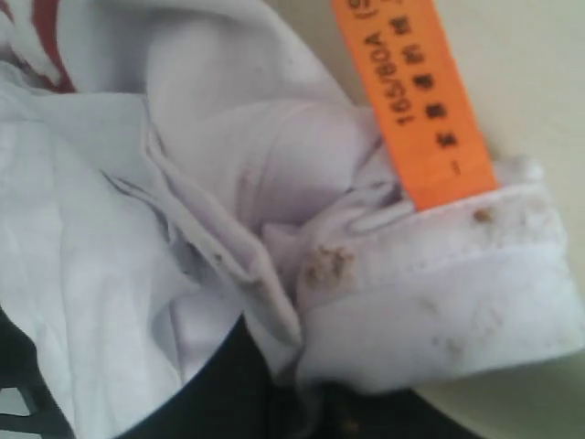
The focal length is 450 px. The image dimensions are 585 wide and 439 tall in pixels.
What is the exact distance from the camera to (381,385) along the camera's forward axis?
73 mm

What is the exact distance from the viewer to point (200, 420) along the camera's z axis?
6.4 centimetres

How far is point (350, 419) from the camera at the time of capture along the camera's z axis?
6.5cm

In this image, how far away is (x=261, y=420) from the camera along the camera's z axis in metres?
0.066

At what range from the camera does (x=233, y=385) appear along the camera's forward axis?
75 millimetres

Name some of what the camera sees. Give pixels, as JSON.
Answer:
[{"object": "tag", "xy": [416, 101]}, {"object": "fabric", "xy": [275, 275]}]

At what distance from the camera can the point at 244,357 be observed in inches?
3.30

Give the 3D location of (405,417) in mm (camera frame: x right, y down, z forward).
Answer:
(17, 31, 66)

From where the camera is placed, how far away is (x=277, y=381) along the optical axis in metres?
0.083

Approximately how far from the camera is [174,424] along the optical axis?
63 millimetres
